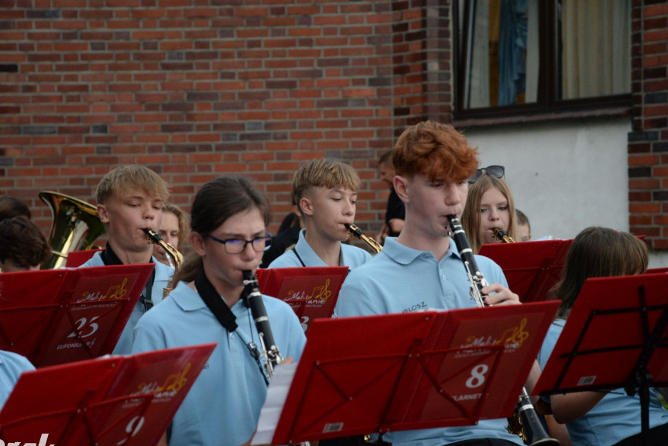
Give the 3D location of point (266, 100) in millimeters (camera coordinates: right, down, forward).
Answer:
(-567, -1033, 7711)

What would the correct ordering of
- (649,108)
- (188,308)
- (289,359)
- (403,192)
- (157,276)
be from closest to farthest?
(289,359) → (188,308) → (403,192) → (157,276) → (649,108)

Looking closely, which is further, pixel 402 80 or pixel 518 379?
pixel 402 80

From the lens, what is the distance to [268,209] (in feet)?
10.2

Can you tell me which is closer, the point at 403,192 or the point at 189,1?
the point at 403,192

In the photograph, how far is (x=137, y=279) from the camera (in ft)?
12.1

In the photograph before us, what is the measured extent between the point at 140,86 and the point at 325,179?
3.26 meters

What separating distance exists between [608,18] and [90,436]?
6175 millimetres

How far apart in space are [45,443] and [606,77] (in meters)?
6.11

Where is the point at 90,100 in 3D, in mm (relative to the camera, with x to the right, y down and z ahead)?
(-2051, -1032, 7690)

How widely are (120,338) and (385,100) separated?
13.8ft

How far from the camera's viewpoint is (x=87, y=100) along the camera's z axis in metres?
7.69

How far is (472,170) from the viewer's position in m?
3.42

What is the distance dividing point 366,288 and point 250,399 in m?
0.66

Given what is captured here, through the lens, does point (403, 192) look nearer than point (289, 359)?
No

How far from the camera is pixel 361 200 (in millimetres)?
7764

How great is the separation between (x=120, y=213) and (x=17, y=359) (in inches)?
67.4

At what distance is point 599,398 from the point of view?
132 inches

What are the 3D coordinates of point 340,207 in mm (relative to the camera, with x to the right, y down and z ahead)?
(38, -86, 4985)

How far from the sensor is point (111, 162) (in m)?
7.69

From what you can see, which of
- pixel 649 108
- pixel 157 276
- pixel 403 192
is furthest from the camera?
pixel 649 108

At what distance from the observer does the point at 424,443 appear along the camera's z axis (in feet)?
10.4

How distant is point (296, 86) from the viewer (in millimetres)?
7702
